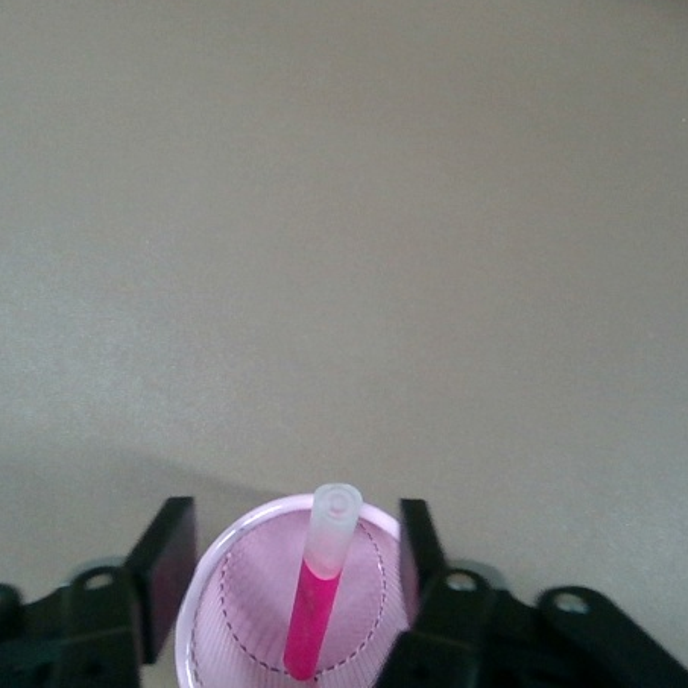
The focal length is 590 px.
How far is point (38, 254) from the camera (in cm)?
30.8
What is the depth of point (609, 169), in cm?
35.5
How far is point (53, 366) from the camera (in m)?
0.295
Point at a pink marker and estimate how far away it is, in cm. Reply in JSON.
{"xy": [336, 506], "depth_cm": 18.1}
